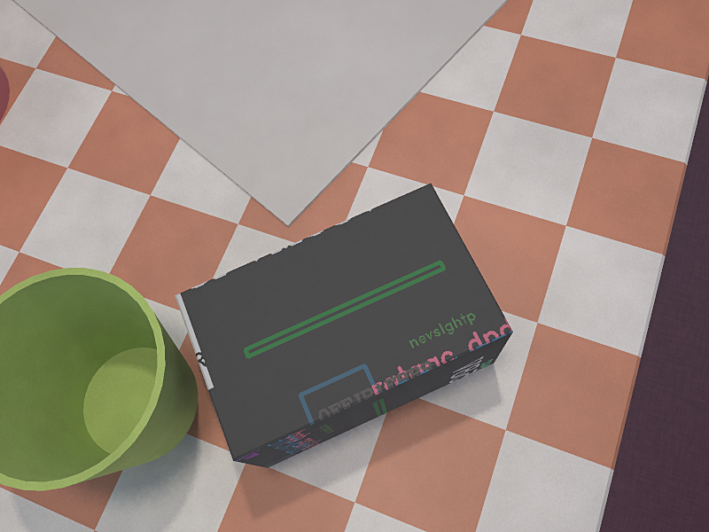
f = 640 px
Prompt: Say the depth of the cup at pixel (86, 380).
Response: 12.4 inches.

Prompt: Pick the farther one: the box at pixel (341, 328) or point (79, 409).
Response: Point (79, 409).

Prompt: What distance is point (113, 290) from the camera at?
Response: 10.3 inches.

Prompt: Is point (155, 414) further away from the camera than point (443, 66)? (yes/no)
Response: No.

Prompt: Find the depth of point (283, 266).
Response: 10.5 inches.

Prompt: What's the straight distance from the cup at pixel (86, 380) over to the box at pixel (341, 328)?
Response: 5.7 inches.

